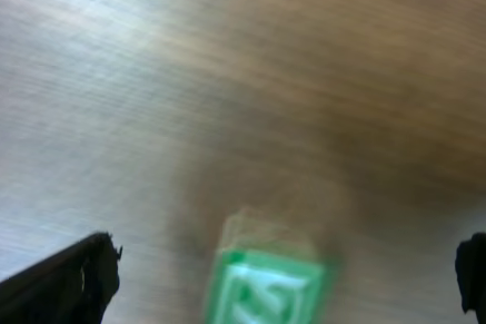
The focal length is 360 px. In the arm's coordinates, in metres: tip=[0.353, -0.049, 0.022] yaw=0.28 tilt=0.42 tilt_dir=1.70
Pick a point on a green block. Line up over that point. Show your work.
Green block: at (267, 285)
Going straight down, the gripper lands at: (285, 215)
Gap right in the image: about -0.007 m
Gap up in the image: about -0.026 m
Image right, in the arm's axes = (cos(yaw), sin(yaw)) = (cos(0.28), sin(0.28)) = (0.961, 0.276)
Image up, in the arm's axes = (-sin(yaw), cos(yaw)) = (-0.276, 0.961)
Move = gap right * image right + gap up * image up = -0.007 * (0.961, 0.276) + (-0.026) * (-0.276, 0.961) = (0.000, -0.027) m
New position = tip + move = (0.353, -0.049) + (0.000, -0.027) = (0.353, -0.076) m
Length of the move = sqrt(0.000^2 + (-0.027)^2) = 0.027 m
Lined up to begin with (within 0.02 m)? 0.027 >= 0.02, so no
